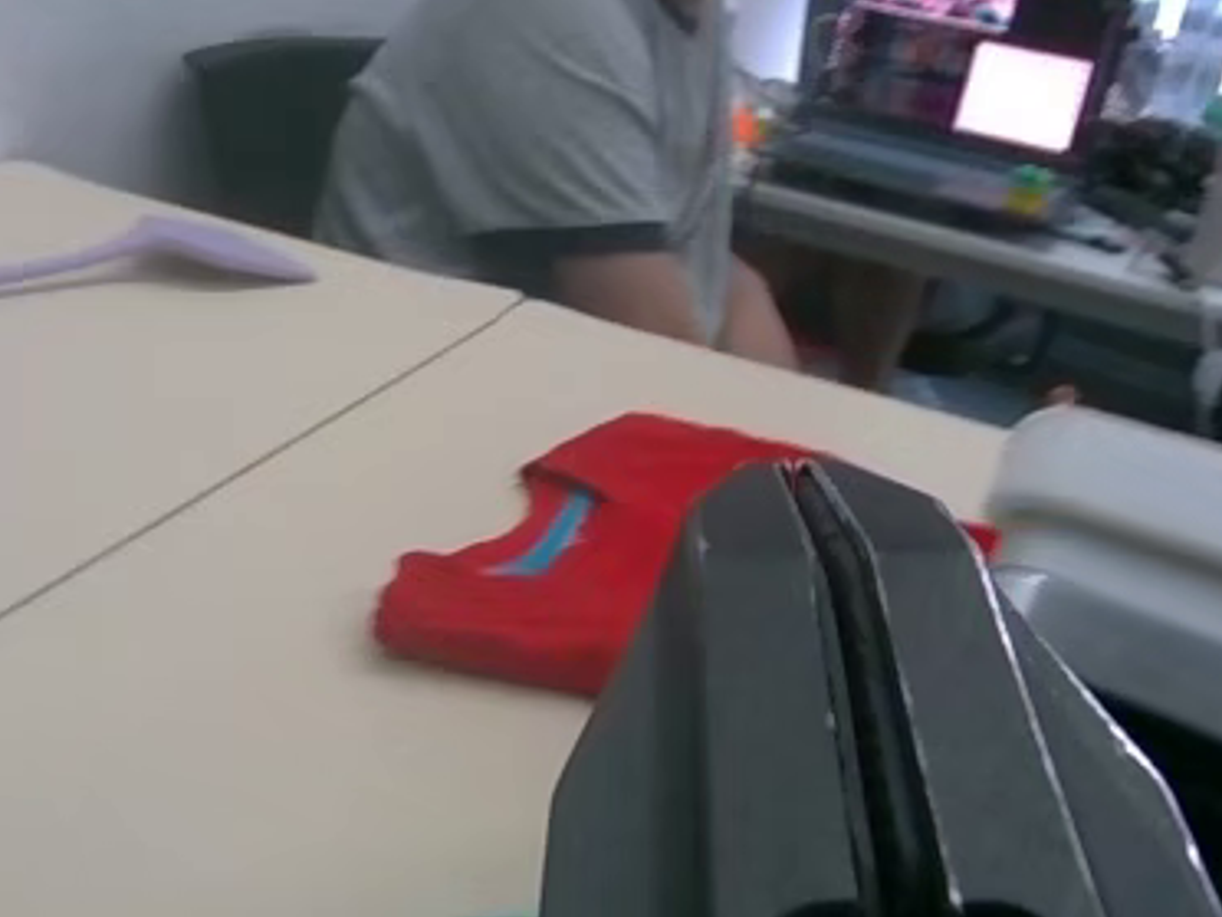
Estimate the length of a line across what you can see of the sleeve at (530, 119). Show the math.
Physical size ≈ 16.1 cm
Edges: (451, 132), (658, 99)
Apparent size = √((658 − 451)² + (132 − 99)²) = 210 px
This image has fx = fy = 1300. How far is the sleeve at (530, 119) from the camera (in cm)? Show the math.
Depth = focal length × physical size / apparent size = 1300 × 16.1 / 210 = 99.7 cm
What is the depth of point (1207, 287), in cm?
116.4
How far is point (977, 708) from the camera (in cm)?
6.7
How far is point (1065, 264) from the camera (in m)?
1.158
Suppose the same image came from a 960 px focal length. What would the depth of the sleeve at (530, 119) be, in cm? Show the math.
Depth = focal length × physical size / apparent size = 960 × 16.1 / 210 = 73.6 cm
